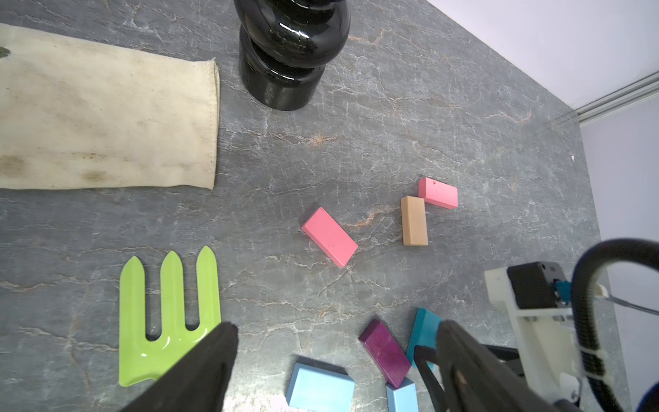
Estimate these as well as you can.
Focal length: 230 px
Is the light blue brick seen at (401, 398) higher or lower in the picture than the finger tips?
Lower.
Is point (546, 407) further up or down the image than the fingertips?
Down.
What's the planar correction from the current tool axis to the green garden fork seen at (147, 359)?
0.142 meters left, then 0.093 meters down.
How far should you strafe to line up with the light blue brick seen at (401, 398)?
0.073 meters right.
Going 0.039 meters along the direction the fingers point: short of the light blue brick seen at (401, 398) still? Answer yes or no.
Yes.
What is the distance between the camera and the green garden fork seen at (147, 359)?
0.178 meters.
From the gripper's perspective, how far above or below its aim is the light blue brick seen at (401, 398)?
0.190 meters down.
